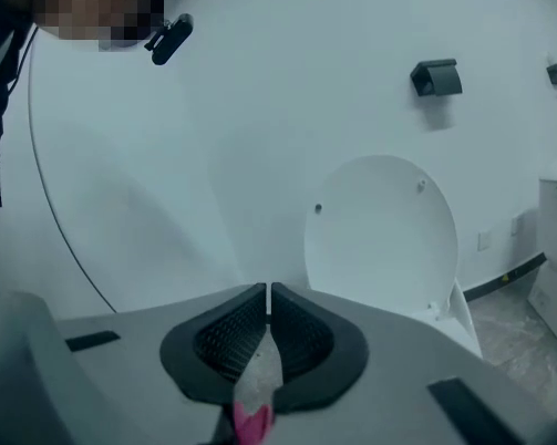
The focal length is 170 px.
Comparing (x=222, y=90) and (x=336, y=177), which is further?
(x=222, y=90)

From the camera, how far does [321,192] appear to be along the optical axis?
1.290 ft

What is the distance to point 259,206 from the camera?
2.583ft

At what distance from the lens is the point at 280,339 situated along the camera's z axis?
0.097m

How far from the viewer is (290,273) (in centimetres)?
84.2

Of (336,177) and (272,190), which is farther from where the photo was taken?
(272,190)

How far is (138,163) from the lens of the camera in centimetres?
45.3

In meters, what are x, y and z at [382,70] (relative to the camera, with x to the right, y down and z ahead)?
(0.414, -0.574, 0.434)

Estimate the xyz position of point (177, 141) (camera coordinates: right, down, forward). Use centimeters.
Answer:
(-44.4, -35.1, 61.1)

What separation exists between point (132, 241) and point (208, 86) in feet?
2.600

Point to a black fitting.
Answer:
(436, 76)

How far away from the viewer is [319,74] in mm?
515

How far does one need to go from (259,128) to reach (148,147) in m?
0.460

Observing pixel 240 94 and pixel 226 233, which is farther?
pixel 226 233

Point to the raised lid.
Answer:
(387, 230)

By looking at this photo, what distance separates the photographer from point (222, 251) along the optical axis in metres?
0.847

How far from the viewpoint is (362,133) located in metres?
0.555

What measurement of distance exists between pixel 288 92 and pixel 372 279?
29.02 inches

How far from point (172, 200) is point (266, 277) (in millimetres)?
603
